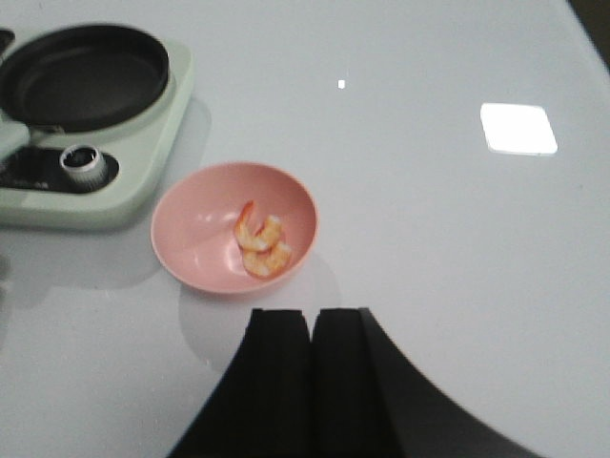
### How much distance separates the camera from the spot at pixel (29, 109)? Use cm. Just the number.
45.3

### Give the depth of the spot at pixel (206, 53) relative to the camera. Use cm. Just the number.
61.3

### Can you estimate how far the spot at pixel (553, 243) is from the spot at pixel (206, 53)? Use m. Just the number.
0.463

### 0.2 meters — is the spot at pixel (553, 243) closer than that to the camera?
No

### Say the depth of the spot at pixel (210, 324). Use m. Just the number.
0.387

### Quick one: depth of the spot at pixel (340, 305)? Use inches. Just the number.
15.7

